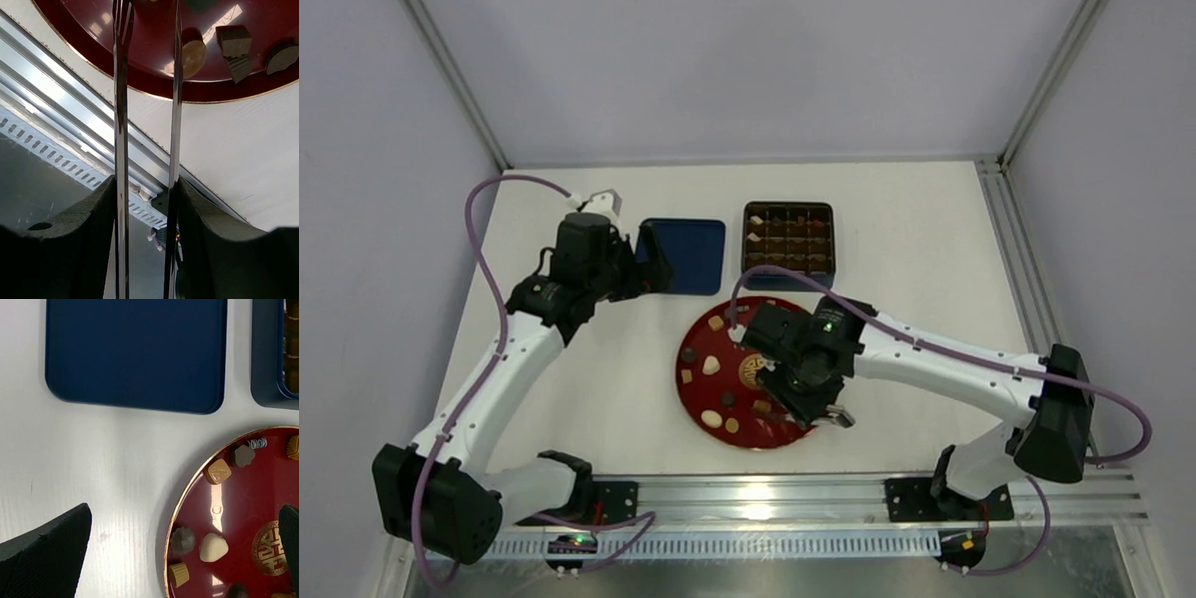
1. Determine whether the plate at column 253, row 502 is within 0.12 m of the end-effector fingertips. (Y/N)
N.
